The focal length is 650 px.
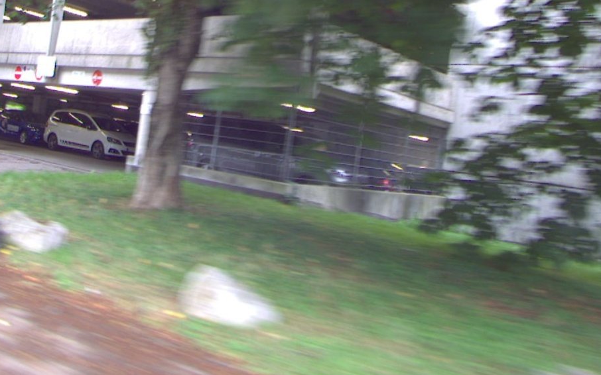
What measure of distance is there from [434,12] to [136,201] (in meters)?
5.37

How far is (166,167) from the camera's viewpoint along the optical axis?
9.03 m

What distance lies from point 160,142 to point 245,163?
15.5 feet

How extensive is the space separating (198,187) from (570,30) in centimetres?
684

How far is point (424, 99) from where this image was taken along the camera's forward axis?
5.74 metres

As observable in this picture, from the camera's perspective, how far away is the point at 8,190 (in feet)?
30.9

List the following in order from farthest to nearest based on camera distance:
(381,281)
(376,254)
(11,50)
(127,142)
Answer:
(127,142) → (11,50) → (376,254) → (381,281)

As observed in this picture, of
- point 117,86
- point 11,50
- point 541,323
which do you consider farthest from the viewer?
point 11,50

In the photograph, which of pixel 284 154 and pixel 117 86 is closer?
pixel 284 154

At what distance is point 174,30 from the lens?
352 inches

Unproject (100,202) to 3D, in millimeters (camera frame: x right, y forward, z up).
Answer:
(-2903, 9227, -217)

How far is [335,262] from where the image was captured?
7993mm

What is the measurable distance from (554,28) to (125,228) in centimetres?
619

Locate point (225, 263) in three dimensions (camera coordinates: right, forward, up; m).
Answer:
(-0.80, 6.99, -0.78)

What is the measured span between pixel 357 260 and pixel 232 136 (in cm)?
595

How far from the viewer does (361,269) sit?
26.0ft

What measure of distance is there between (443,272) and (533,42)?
11.7 ft

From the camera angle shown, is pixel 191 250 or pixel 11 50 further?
pixel 11 50

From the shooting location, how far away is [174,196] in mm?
9101

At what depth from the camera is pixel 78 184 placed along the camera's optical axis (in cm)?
1195

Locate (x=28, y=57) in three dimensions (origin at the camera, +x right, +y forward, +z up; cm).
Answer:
(-767, 1742, 355)

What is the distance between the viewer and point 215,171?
13504 mm

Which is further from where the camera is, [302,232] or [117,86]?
[117,86]
